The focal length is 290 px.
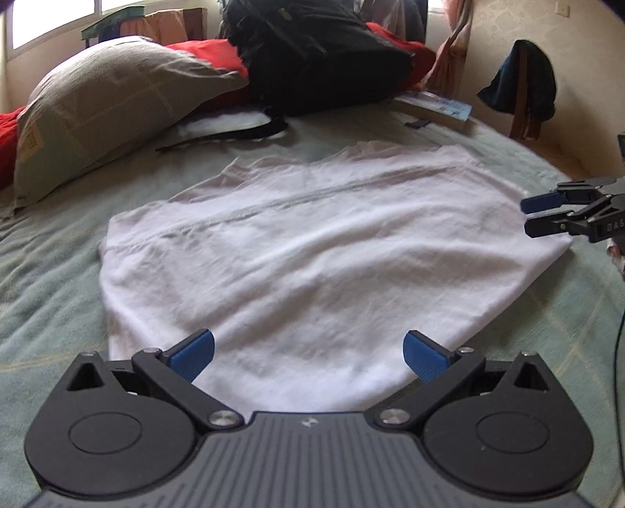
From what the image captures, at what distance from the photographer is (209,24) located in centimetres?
120.5

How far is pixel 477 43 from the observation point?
3.935 feet

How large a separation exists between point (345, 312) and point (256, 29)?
0.523 m

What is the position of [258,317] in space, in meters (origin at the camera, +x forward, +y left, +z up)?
(0.170, 0.030, -0.032)

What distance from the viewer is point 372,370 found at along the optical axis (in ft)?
0.497

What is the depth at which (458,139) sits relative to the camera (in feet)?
1.582

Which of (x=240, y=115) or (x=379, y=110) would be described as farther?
(x=379, y=110)

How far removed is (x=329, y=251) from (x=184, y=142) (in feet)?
1.015

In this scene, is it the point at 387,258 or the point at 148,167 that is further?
the point at 148,167

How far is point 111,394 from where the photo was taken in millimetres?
59

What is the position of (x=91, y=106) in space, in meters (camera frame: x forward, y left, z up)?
(0.313, 0.346, 0.250)

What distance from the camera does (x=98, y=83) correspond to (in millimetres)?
317

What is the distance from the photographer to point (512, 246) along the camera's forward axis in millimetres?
238

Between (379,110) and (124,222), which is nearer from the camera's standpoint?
(124,222)

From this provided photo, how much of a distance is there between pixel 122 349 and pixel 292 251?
137mm

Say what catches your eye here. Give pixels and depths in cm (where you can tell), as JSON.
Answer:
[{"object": "bed", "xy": [47, 281]}, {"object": "white garment", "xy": [313, 250], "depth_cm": 21.4}]

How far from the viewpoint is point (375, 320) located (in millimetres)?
176

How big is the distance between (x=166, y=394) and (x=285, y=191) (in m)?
0.235
